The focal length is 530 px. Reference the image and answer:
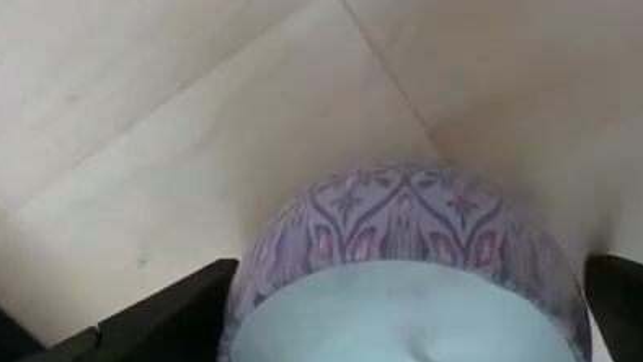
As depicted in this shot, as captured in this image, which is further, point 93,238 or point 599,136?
point 93,238

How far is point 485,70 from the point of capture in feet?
0.295

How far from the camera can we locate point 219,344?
0.093 meters

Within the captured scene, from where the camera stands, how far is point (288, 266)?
82mm

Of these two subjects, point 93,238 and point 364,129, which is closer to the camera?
point 364,129

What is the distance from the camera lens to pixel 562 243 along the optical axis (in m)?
0.102

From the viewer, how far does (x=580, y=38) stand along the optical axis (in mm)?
85

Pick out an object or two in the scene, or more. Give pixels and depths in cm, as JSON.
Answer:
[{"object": "patterned cup candle", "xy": [408, 323], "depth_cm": 8.4}]

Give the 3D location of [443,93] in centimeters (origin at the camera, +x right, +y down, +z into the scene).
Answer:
(2.2, -1.6, 9.3)

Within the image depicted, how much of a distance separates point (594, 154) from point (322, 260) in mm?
55

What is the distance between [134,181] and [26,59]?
0.030 m

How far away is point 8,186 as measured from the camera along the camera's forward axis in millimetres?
117

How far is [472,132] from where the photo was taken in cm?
9.5

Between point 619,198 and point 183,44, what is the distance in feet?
0.282

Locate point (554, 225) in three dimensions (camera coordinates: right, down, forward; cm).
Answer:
(4.6, 0.9, 10.1)

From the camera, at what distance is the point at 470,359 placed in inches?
3.39

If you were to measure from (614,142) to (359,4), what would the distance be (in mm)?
52
